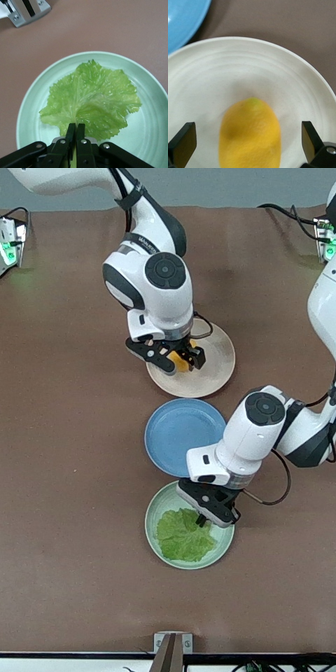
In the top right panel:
**How far is the lemon at (248, 141) from my fingertips in centimeters? Reply in plain English.**
The distance from the fingertips to the lemon at (248, 141) is 1.5 centimetres.

